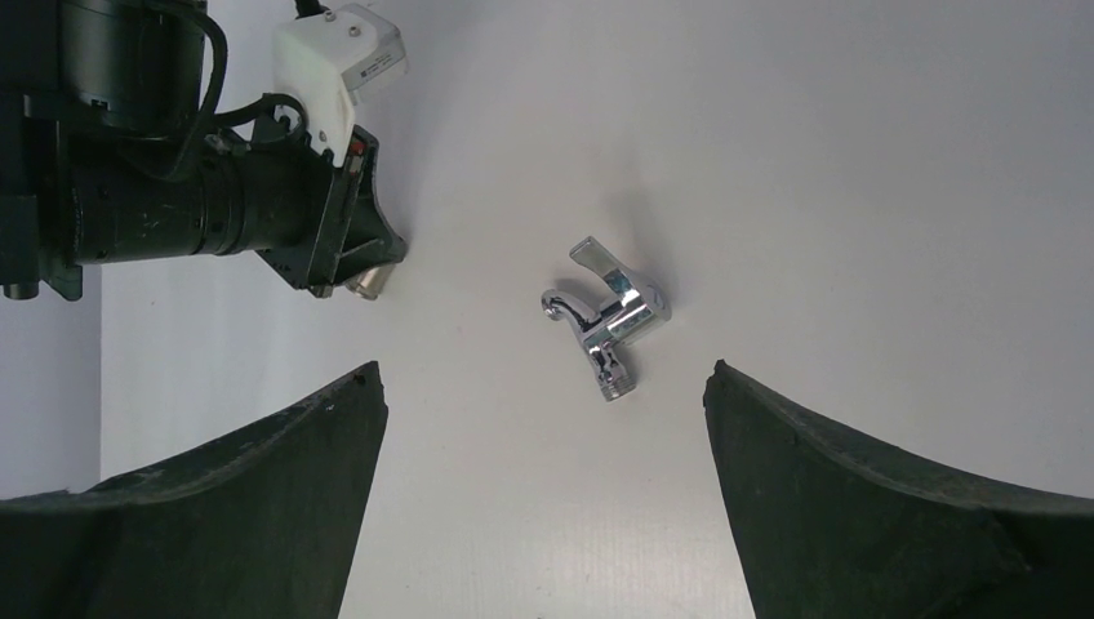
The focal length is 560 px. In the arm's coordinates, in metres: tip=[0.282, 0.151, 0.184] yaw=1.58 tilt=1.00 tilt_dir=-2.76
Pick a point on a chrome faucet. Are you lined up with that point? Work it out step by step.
Chrome faucet: pixel (636, 312)
Going straight down, the gripper lands at: (707, 344)
Gap right in the picture ≈ -0.031 m
Gap up in the picture ≈ 0.017 m
Picture right, in the arm's axes = (cos(yaw), sin(yaw)) = (cos(1.58), sin(1.58)) = (-0.009, 1.000)
Picture up, in the arm's axes = (-sin(yaw), cos(yaw)) = (-1.000, -0.009)
Move = gap right × picture right + gap up × picture up = -0.031 × (-0.009, 1.000) + 0.017 × (-1.000, -0.009) = (-0.017, -0.031) m
Goal = tip + move = (0.282, 0.151) + (-0.017, -0.031) = (0.265, 0.120) m
Distance to move = √((-0.017)² + (-0.031)²) = 0.035 m
Lined up (within 0.02 m)? 0.035 ≥ 0.02, so no
